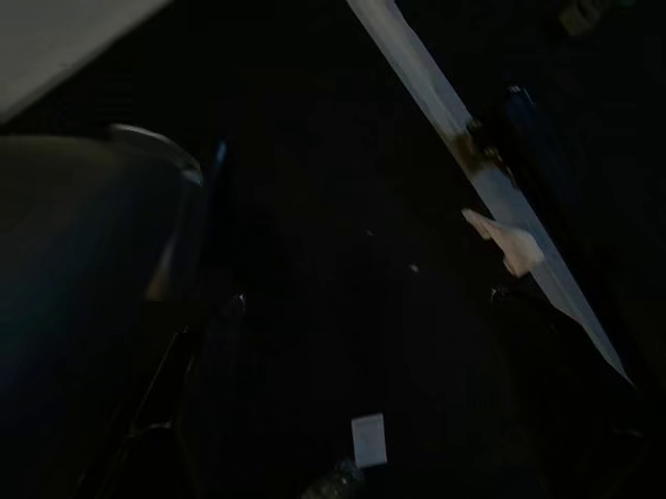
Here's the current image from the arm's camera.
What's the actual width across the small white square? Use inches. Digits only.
1
